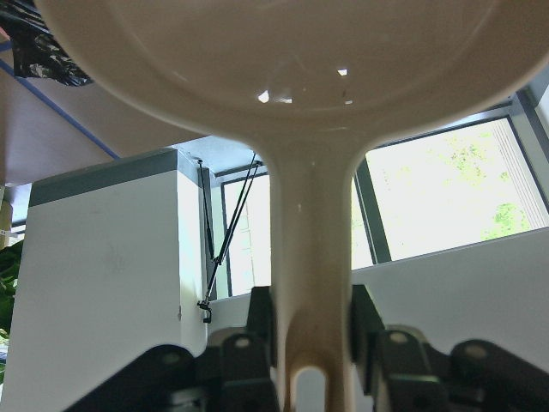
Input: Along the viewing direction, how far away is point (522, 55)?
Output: 14.8 centimeters
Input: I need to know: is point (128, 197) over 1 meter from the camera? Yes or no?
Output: yes
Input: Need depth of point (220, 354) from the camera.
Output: 10.5 centimeters
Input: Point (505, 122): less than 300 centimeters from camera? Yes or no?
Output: yes
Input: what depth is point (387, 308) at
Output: 163.1 centimeters
